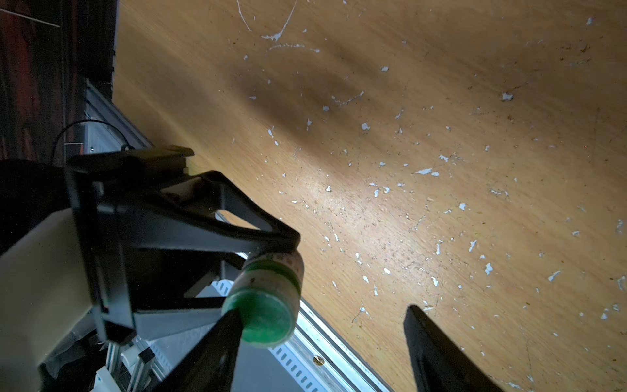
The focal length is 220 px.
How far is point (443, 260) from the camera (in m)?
0.225
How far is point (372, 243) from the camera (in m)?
0.255
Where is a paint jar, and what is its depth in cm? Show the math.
Location: (264, 293)
Endpoints: (229, 293), (299, 301)
Size in pixels = √((299 - 229)² + (301 - 293)²) = 70 px
True size ≈ 3.0 cm
Distance from the camera = focal length · true size / size in pixels = 220 · 3.0 / 70 = 9.4 cm
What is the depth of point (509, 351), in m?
0.215
